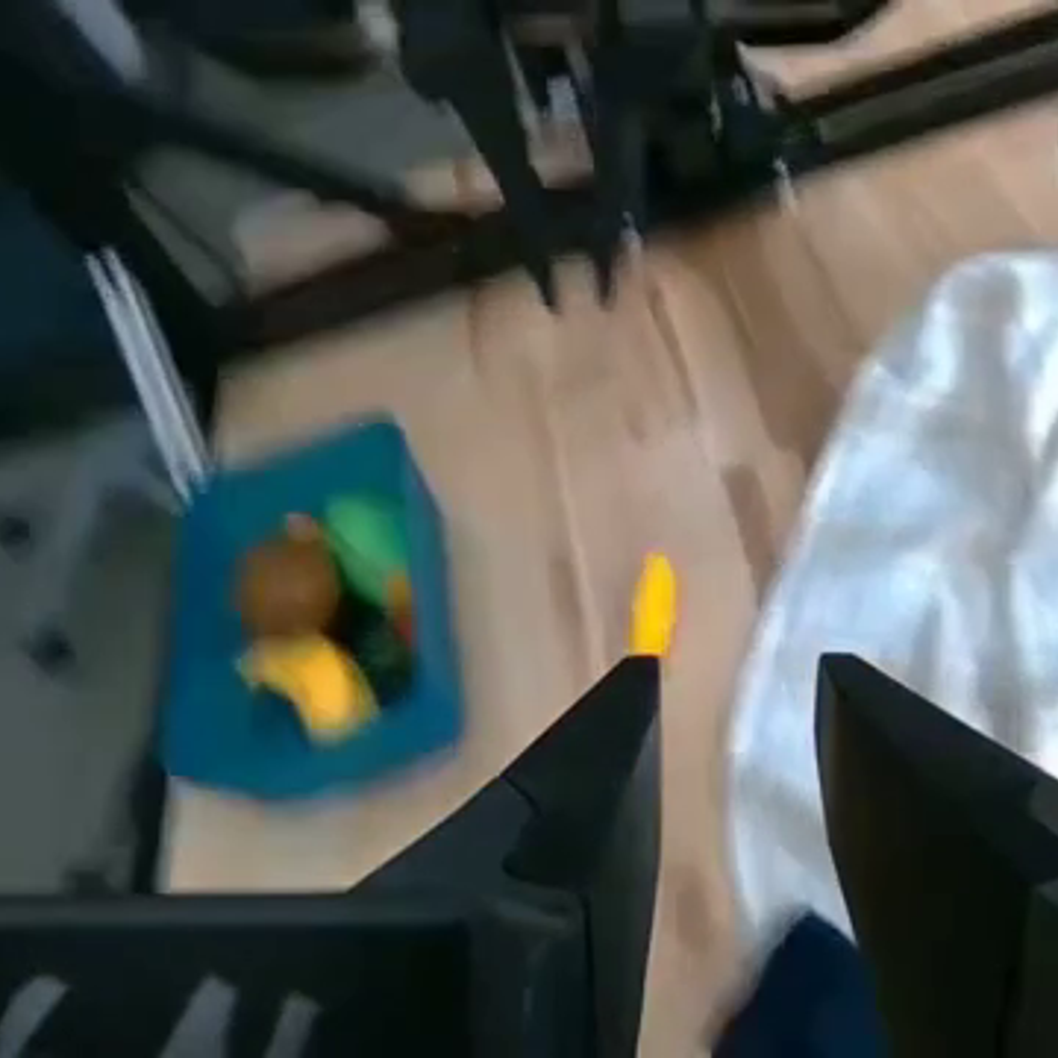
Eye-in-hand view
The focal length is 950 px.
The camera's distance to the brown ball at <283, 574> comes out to 46cm.
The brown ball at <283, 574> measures 5cm across.
